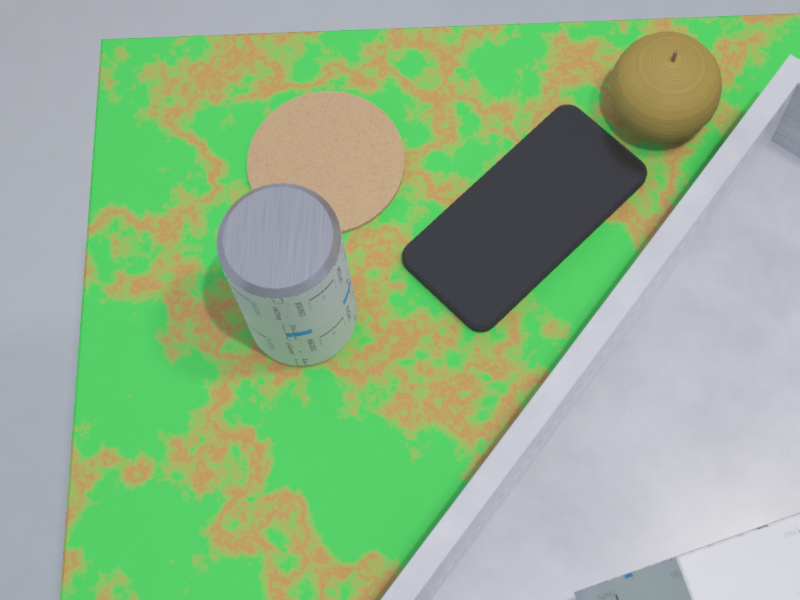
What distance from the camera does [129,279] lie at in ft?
2.681

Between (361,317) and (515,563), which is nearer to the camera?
(515,563)

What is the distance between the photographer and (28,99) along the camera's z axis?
1.947 metres

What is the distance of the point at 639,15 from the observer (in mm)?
1953

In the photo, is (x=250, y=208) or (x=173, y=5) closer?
(x=250, y=208)

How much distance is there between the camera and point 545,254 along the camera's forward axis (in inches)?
31.59

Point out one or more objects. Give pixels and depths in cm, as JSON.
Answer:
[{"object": "can", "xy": [289, 272], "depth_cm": 68.2}, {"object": "phone", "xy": [523, 217], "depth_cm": 81.2}]

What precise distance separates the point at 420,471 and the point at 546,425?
9.4 cm

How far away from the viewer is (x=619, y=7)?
1959 mm

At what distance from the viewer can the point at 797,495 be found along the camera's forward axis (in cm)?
74.9

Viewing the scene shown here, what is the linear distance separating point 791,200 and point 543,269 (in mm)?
161

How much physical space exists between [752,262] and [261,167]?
0.310 m

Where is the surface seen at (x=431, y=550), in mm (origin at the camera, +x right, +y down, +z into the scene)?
(16, 128, 675)

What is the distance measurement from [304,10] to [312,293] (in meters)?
1.365

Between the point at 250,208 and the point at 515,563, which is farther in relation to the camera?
the point at 515,563

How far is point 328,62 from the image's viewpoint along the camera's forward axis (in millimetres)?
866

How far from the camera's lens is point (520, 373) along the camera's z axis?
785 millimetres

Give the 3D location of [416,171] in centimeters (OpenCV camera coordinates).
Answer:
(1.0, -8.1, 83.5)
